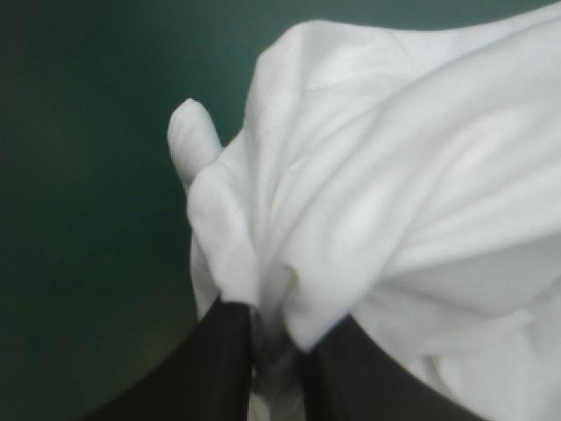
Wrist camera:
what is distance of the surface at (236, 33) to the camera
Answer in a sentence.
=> Measured from the camera, the surface at (236, 33) is 224mm away.
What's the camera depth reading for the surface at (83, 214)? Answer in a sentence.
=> The estimated depth of the surface at (83, 214) from the camera is 225mm.
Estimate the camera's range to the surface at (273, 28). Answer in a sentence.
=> The camera is separated from the surface at (273, 28) by 221mm.
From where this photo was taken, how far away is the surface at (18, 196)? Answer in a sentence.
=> The distance from the camera to the surface at (18, 196) is 229mm.
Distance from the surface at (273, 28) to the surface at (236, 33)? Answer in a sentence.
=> The actual distance between the surface at (236, 33) and the surface at (273, 28) is close to 19mm.
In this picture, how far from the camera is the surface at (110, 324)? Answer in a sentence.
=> From the lens, the surface at (110, 324) is about 219mm away.
